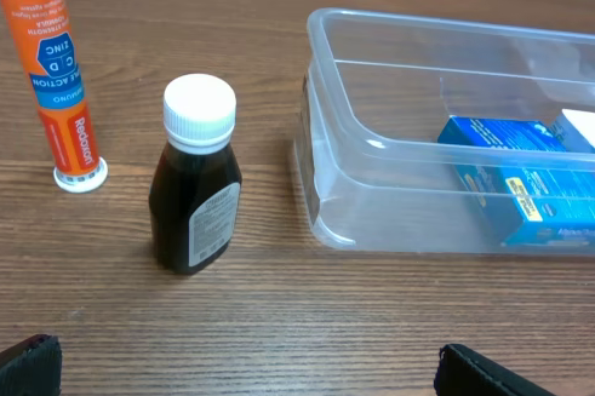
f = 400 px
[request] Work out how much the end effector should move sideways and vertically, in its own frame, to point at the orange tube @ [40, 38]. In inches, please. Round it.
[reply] The sideways and vertical offset from the gripper's axis to the orange tube @ [40, 38] is 4 inches to the left and 3 inches up.
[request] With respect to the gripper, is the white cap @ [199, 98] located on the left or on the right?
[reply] I'm going with left.
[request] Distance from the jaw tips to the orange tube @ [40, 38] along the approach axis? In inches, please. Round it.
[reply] 5 inches.
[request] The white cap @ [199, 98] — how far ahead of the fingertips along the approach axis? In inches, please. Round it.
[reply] 4 inches from the fingertips.
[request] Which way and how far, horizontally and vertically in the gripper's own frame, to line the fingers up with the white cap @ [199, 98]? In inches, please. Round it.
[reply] In gripper coordinates, pointing the fingers straight at the white cap @ [199, 98] calls for a shift of 1 inch to the left and 2 inches up.
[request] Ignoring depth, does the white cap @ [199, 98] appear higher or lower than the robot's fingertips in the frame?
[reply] In the frame, the white cap @ [199, 98] appears higher than the robot's fingertips.
